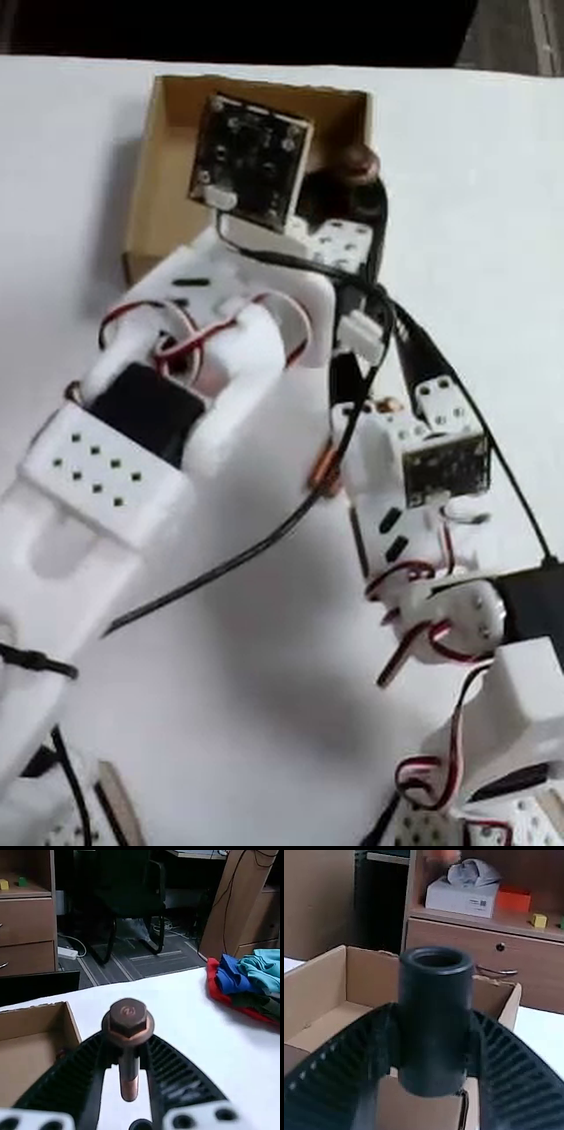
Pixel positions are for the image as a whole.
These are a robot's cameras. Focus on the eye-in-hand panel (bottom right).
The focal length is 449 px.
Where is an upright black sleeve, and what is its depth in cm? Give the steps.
Location: (435, 980)
Endpoints: (432, 1098), (436, 946)
Apparent size = sqrt((436 - 432)**2 + (1098 - 946)**2) = 152 px
Actual size ~ 4.5 cm
Distance from the camera = focal length * actual size / apparent size = 449 * 4.5 / 152 = 13.3 cm
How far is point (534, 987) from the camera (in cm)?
134.2
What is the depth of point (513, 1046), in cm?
11.6
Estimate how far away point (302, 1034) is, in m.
0.38
